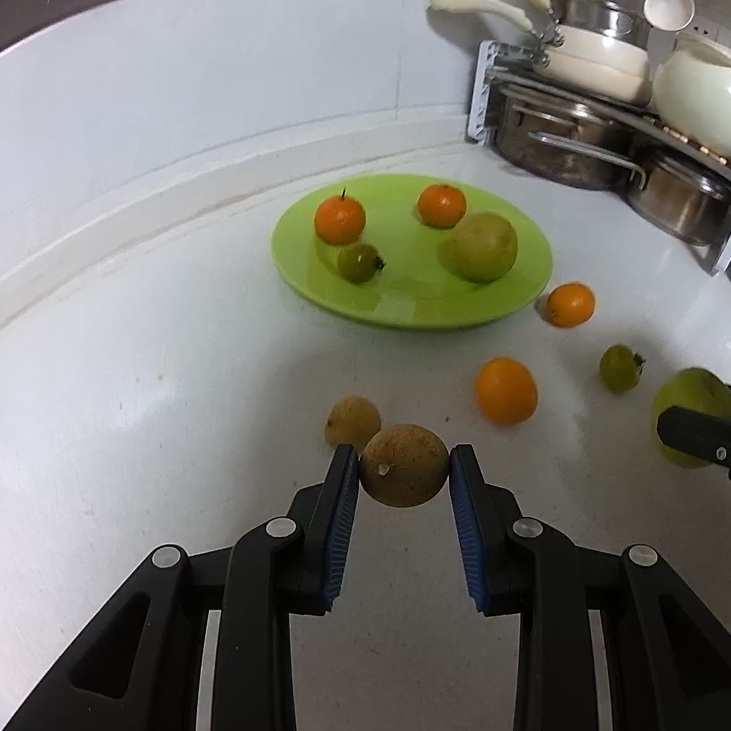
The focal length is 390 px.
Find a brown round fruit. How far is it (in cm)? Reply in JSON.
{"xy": [406, 462], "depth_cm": 11.1}
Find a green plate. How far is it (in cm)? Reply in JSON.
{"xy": [416, 291], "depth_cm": 26.5}
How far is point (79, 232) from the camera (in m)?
0.255
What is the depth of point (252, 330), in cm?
24.0
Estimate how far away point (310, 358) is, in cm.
22.7
